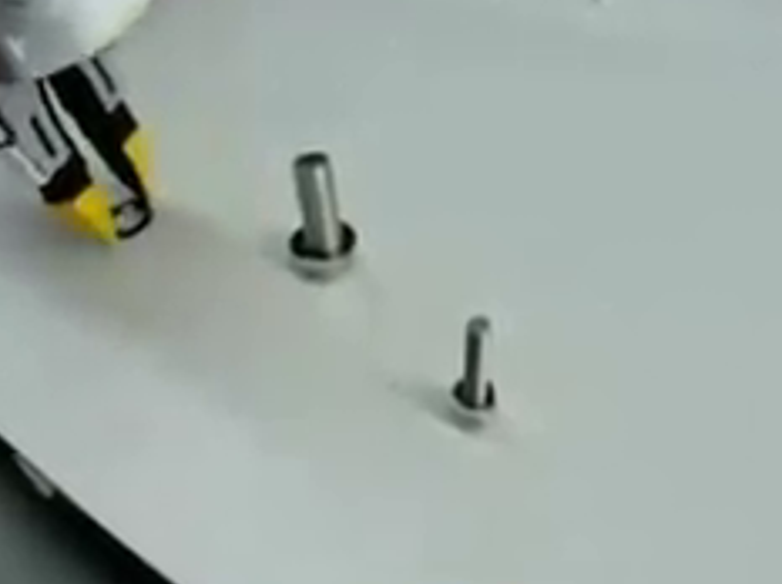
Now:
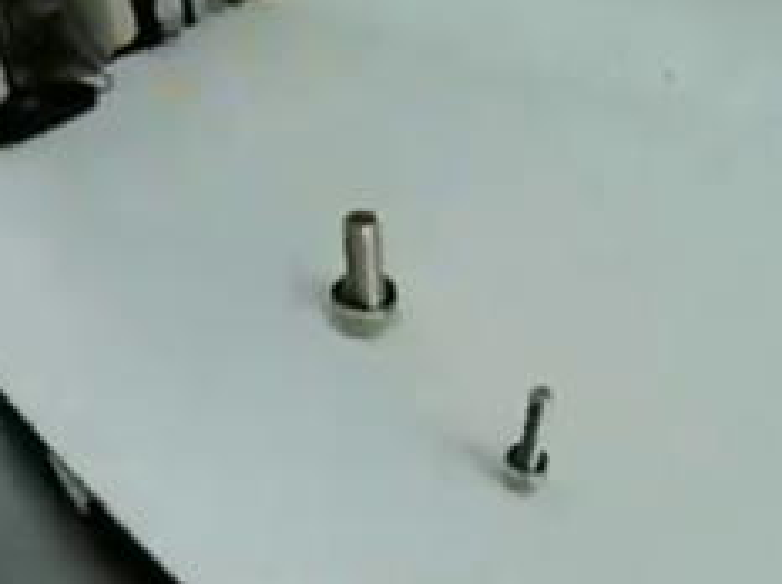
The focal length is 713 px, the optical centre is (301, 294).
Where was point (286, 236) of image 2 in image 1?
[236, 190]
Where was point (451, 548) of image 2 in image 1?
[412, 501]
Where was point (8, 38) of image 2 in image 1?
out of view
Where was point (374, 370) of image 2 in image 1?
[332, 321]
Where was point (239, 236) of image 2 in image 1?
[177, 200]
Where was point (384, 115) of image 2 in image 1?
[314, 63]
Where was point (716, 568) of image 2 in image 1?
[697, 491]
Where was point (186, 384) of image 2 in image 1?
[136, 356]
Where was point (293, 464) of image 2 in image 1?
[252, 426]
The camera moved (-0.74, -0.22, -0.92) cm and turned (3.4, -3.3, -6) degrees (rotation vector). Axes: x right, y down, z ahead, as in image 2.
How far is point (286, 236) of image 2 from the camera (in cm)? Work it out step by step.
In image 1: (236, 190)
Lens distortion: small
Corrected for the turn = (236, 190) rotated by (-3.4, 3.3, 6) degrees = (286, 229)
Parallax in y = 229 - 236 = -7 px, too small to triangulate
Estimated depth ≈ 46.3 cm
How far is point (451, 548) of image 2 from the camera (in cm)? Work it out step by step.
In image 1: (412, 501)
Lens distortion: too large to triangulate
Estimated depth ≈ 28.5 cm
